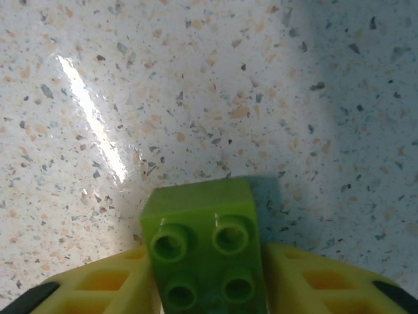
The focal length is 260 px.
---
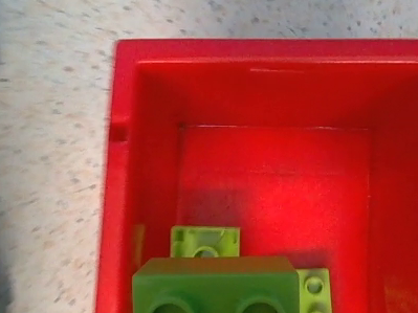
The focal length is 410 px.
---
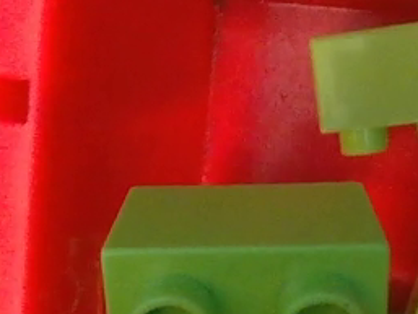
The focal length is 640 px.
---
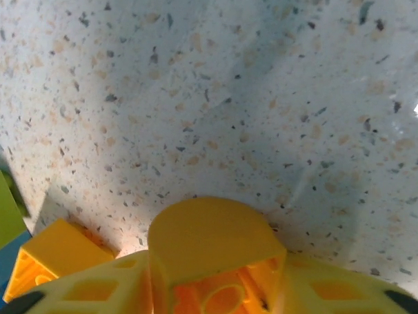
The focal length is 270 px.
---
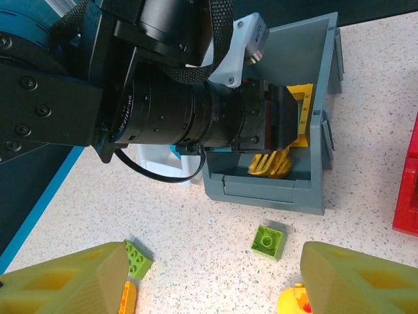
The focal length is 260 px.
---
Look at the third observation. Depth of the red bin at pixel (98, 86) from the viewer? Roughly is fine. about 11 centimetres
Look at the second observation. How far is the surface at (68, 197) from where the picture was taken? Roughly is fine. about 22 centimetres
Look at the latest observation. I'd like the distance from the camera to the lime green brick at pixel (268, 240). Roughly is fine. about 31 centimetres
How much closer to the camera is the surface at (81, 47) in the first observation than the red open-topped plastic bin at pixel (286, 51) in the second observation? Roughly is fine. 7 centimetres
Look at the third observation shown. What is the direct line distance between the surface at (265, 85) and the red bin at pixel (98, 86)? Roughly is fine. about 6 centimetres
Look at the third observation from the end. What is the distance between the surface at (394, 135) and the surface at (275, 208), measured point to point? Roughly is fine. about 8 centimetres
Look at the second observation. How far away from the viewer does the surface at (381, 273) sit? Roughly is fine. about 17 centimetres
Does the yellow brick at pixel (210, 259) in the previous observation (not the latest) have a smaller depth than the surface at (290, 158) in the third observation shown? yes
